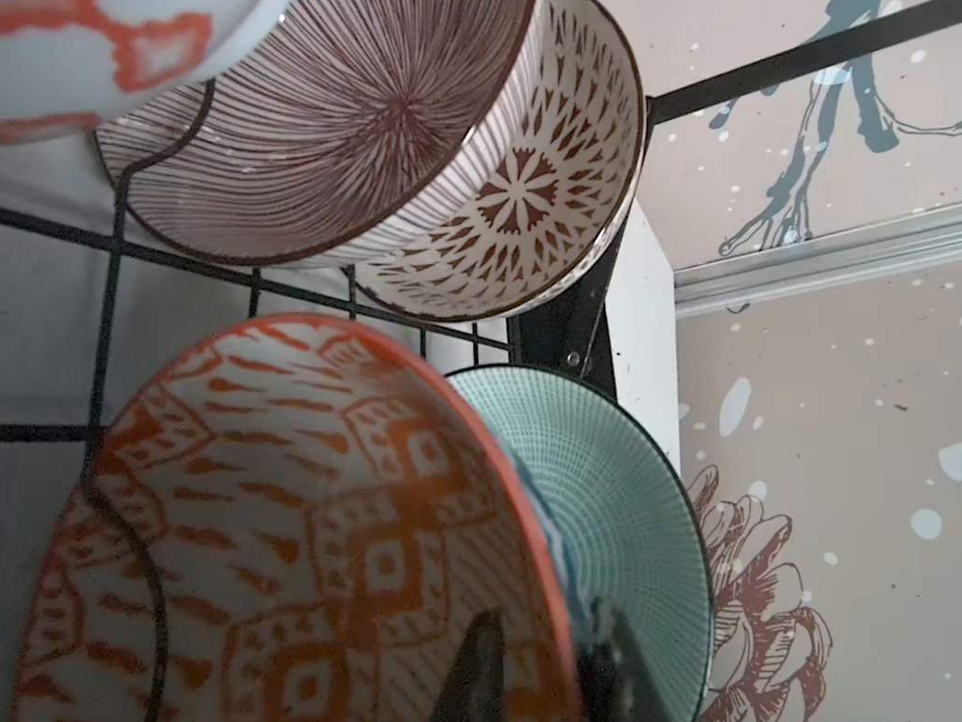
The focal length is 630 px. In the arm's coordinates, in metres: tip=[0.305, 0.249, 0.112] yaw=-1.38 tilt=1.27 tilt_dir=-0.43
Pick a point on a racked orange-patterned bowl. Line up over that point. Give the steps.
Racked orange-patterned bowl: pixel (288, 591)
Spot straight below the gripper: (187, 628)
Error right in the image ≈ 0.010 m
Error up in the image ≈ 0.006 m
Image right, in the arm's axes = (cos(yaw), sin(yaw)) = (cos(-1.38), sin(-1.38)) = (0.190, -0.982)
Image up, in the arm's axes = (-sin(yaw), cos(yaw)) = (0.982, 0.190)
Move = error right × image right + error up × image up = 0.010 × (0.190, -0.982) + 0.006 × (0.982, 0.190) = (0.008, -0.009) m
Goal = tip + move = (0.305, 0.249) + (0.008, -0.009) = (0.313, 0.240) m
Length of the move = √(0.008² + (-0.009)²) = 0.012 m
Already lined up (within 0.02 m)? 0.012 < 0.02, so yes
